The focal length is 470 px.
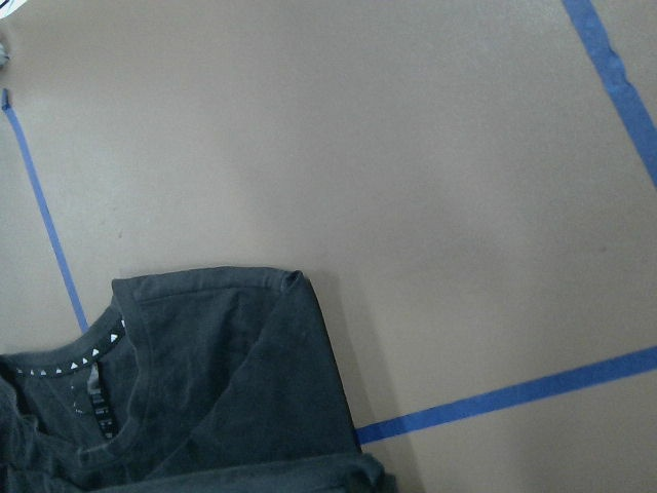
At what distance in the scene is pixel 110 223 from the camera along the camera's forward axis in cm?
36.5

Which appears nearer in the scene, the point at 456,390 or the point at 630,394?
the point at 630,394

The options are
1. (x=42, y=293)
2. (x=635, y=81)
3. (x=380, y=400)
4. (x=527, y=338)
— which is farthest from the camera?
(x=42, y=293)

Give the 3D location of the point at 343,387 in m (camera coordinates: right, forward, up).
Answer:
(0.008, 0.284, -0.085)

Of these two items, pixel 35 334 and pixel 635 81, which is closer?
pixel 635 81

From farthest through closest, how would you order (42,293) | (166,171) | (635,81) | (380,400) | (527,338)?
1. (42,293)
2. (166,171)
3. (380,400)
4. (527,338)
5. (635,81)

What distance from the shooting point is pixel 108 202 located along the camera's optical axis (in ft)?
1.196

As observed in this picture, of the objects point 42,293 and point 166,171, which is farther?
point 42,293

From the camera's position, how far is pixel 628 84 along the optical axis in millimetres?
207

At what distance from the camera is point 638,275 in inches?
8.30

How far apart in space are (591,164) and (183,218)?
251 mm

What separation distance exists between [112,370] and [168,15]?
0.874ft

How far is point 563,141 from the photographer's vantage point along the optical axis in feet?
0.726

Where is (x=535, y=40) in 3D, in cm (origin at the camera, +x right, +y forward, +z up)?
(9.7, 22.3, 9.6)

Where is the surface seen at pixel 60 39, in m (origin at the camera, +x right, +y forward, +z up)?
(-0.214, 0.376, 0.163)

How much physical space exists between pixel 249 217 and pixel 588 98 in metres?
0.198

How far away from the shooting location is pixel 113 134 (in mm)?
357

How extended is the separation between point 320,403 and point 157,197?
0.184 metres

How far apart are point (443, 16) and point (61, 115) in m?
0.309

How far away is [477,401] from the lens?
0.811 ft

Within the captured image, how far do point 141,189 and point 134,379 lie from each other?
14.4 centimetres

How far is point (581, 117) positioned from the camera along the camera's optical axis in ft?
0.712

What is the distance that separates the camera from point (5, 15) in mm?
399
